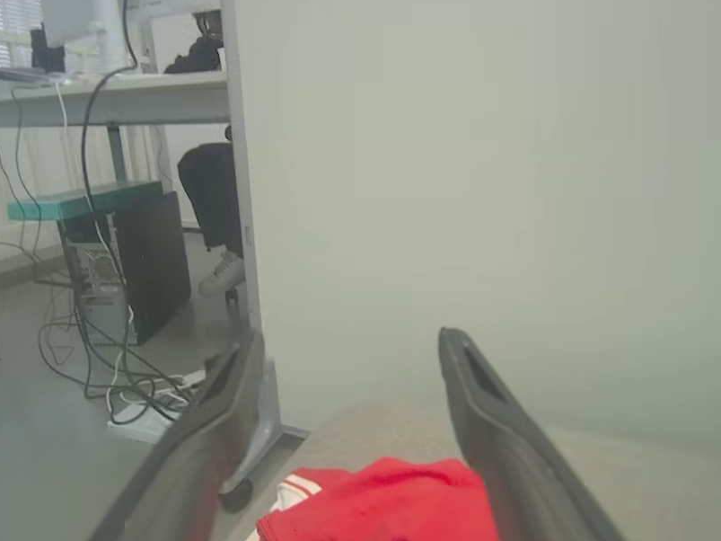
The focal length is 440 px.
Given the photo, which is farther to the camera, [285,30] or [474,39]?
[285,30]

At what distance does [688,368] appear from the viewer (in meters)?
0.626

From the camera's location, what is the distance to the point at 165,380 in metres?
1.205

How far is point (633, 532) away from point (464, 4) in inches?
24.65

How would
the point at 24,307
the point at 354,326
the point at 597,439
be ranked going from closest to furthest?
the point at 597,439 < the point at 354,326 < the point at 24,307

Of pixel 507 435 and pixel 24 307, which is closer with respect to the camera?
pixel 507 435

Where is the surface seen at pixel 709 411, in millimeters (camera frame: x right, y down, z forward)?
(520, 208, 630)

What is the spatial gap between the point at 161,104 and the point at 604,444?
910 mm

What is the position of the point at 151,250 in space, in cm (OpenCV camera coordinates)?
(-76.4, -7.3, 160.8)

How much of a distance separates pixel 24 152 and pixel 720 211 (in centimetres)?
287.9

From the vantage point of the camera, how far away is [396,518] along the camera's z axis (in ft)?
0.829

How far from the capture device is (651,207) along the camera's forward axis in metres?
0.597

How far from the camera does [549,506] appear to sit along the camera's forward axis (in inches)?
2.33

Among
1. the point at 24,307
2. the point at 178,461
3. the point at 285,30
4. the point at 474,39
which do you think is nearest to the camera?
the point at 178,461

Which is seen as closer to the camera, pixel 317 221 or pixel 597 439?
pixel 597 439

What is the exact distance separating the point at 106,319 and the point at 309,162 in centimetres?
108.9

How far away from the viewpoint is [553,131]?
61.4 cm

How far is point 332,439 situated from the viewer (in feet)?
1.505

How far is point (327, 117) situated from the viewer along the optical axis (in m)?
0.709

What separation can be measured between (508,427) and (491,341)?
26.73 inches

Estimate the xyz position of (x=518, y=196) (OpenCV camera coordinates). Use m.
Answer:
(0.228, -0.106, 0.651)

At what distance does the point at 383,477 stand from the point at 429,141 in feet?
1.652

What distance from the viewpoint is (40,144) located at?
239.9 cm
